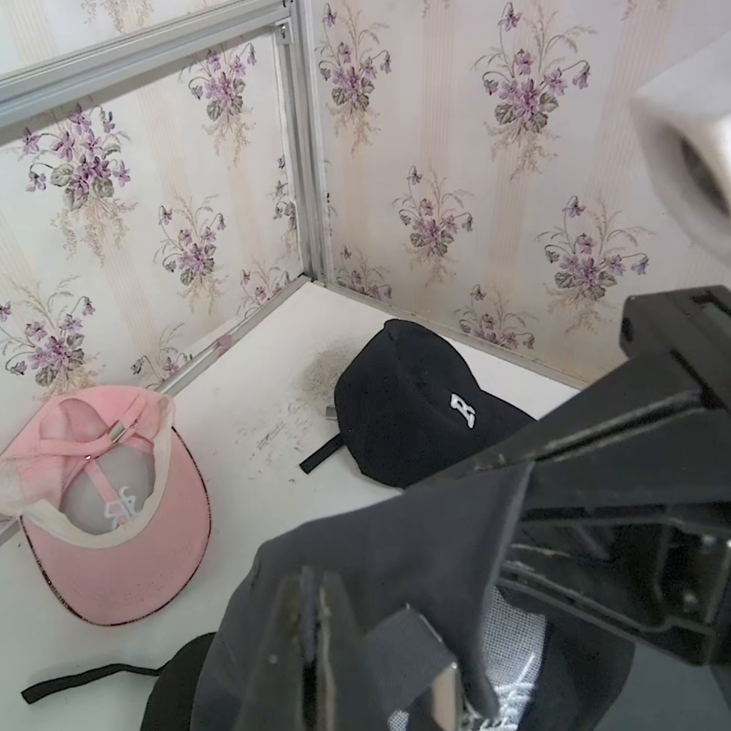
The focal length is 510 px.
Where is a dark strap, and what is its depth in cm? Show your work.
Pixel: (40, 690)
Edge pixels: (21, 694), (145, 667)
Apparent span = √((145 − 21)² + (694 − 667)²) = 127 px
Actual span ≈ 10.5 cm
Distance from the camera = focal length × actual span / apparent span = 510 × 10.5 / 127 = 42.2 cm
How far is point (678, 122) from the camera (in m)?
0.083
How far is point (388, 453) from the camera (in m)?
0.535
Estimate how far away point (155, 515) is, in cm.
53.9
